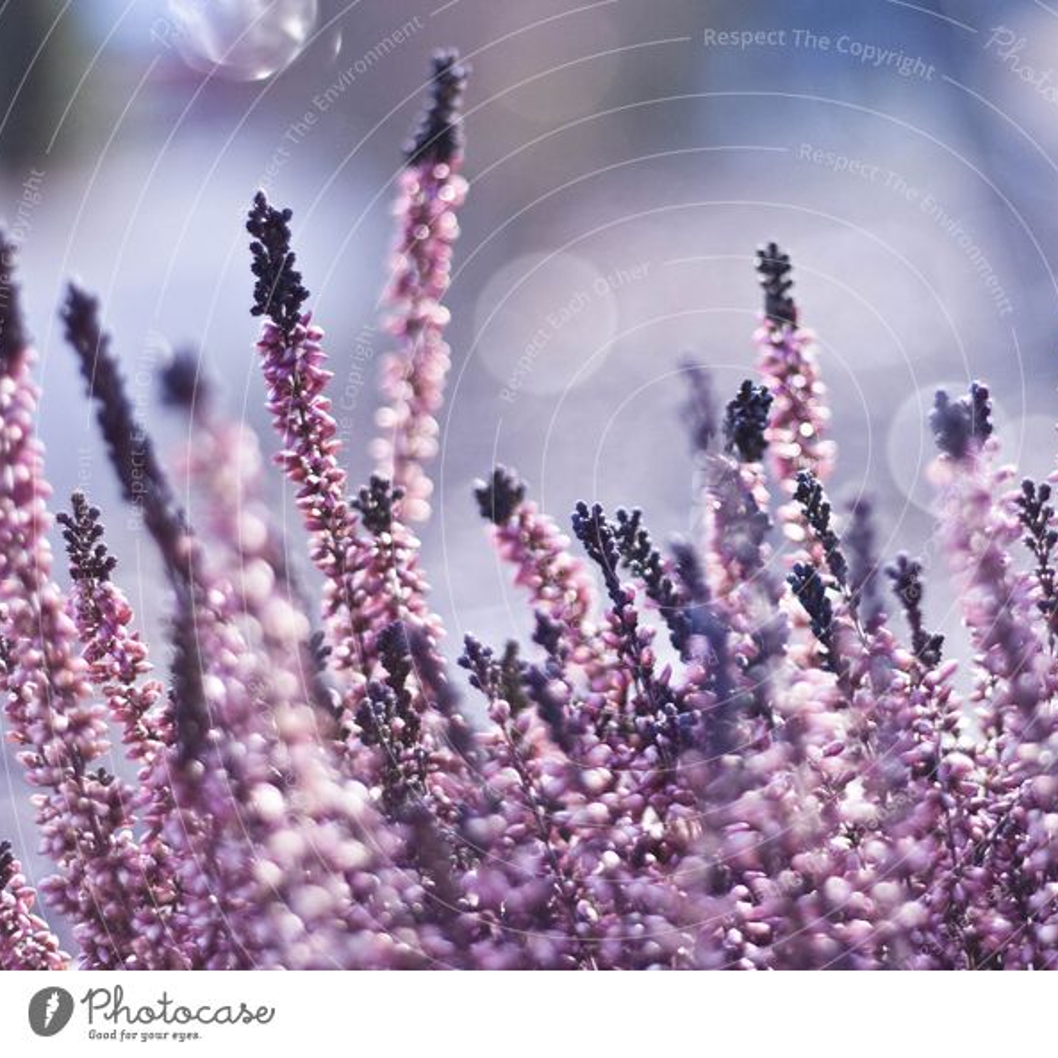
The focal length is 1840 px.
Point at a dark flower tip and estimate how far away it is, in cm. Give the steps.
Pixel: (273, 264)
Opposite edges: (261, 191), (286, 332)
Size in the image = √((286 - 261)² + (332 - 191)²) = 143 px
Real size ≈ 2.5 cm
Depth = focal length × real size / size in the image = 1840 × 2.5 / 143 = 32.2 cm
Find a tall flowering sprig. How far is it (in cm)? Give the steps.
Pixel: (311, 436)
Opposite edges: (257, 193), (361, 686)
Size in the image = √((361 - 257)² + (686 - 193)²) = 504 px
Real size ≈ 8.3 cm
Depth = focal length × real size / size in the image = 1840 × 8.3 / 504 = 30.3 cm
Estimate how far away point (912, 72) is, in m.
0.34
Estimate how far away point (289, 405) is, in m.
0.30
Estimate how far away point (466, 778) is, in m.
0.30
